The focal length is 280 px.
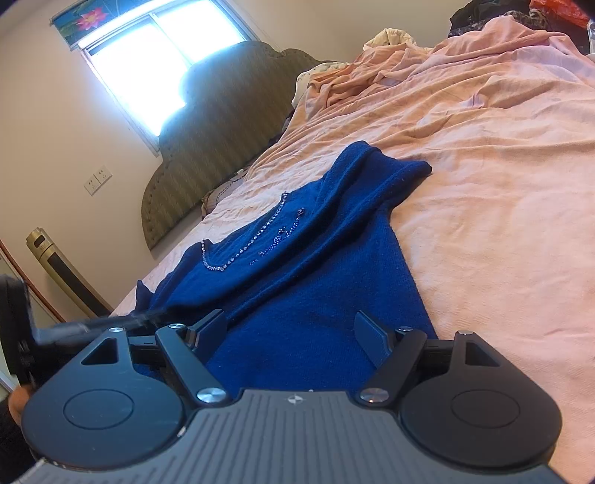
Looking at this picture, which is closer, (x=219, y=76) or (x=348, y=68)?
(x=348, y=68)

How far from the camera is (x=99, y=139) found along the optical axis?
1240 millimetres

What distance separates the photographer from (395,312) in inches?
5.30

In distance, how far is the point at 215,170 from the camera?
156.4 centimetres

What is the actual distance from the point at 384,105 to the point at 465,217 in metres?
0.404

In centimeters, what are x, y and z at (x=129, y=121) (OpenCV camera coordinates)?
(-98.9, -76.5, 132.0)

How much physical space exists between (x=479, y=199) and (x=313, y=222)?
0.138 metres

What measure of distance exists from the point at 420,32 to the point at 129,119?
2.108 meters

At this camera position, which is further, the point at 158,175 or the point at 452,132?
the point at 158,175

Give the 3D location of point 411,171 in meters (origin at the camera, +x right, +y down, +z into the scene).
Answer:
(0.098, -0.065, 0.210)

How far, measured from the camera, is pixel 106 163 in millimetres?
1281

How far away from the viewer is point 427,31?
4.514 ft

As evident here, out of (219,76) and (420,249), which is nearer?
(420,249)

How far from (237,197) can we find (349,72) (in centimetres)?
62.8

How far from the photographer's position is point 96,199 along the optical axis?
1.267 metres

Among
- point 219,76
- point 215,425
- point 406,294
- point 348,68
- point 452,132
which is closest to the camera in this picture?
point 215,425

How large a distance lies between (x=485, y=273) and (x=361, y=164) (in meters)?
0.158

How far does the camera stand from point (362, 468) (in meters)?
0.036

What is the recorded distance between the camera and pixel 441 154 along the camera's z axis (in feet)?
0.716

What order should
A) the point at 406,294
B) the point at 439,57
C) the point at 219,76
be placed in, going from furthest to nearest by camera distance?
the point at 219,76 → the point at 439,57 → the point at 406,294

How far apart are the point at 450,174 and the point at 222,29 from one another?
2.156m

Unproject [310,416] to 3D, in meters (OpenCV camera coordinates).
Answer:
(0.003, 0.035, 0.050)

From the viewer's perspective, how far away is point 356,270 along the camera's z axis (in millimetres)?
179
